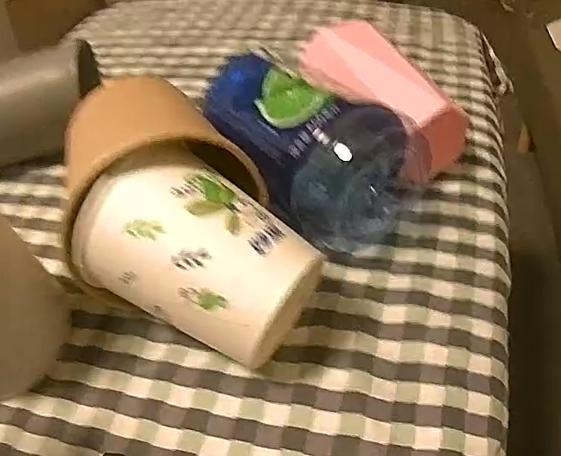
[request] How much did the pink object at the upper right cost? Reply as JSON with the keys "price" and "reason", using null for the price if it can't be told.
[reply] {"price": null, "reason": "The photo does not show what it cost."}
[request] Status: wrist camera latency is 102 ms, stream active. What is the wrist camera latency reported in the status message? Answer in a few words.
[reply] 102 ms
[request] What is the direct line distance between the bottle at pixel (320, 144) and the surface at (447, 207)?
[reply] about 9.3 centimetres
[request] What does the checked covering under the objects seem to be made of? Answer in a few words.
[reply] Fabric
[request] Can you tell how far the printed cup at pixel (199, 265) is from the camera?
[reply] about 18.5 centimetres
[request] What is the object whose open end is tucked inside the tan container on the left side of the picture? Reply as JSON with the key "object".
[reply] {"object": "white cup with a green leaf print"}
